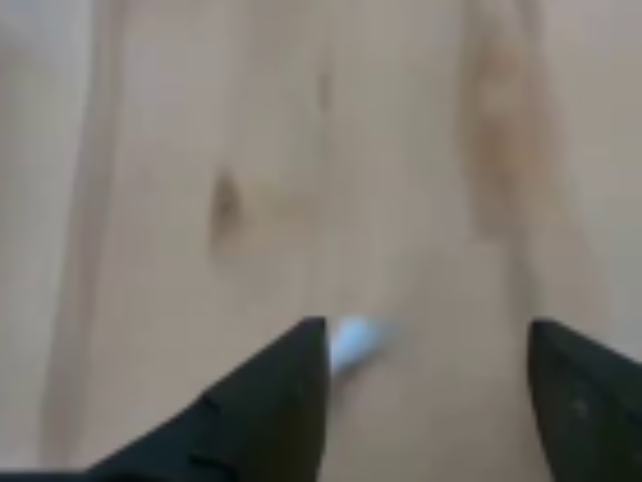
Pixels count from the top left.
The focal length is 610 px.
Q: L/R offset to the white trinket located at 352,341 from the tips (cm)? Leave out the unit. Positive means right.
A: -1.5
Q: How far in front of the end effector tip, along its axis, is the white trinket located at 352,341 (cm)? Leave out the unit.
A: 2.2
